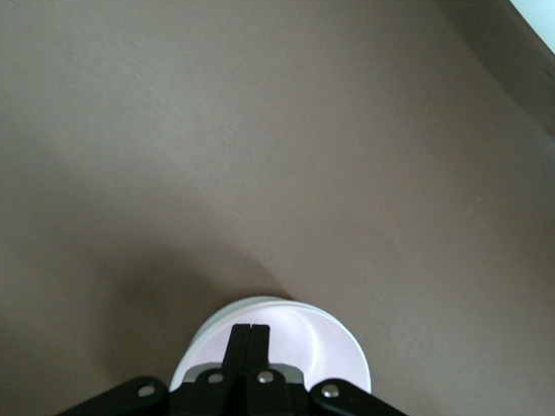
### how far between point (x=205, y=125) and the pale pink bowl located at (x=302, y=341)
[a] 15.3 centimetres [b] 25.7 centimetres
[a]

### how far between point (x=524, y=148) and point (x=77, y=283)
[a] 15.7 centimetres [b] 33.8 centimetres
[b]

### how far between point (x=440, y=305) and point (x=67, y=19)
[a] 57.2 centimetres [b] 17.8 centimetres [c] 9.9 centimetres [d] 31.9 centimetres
[d]

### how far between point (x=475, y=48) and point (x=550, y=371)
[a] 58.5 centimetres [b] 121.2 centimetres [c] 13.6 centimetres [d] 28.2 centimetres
[d]

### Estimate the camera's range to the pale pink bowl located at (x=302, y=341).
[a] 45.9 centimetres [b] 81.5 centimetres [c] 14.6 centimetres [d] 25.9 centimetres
[d]

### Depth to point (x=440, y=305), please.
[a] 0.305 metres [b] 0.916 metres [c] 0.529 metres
[a]

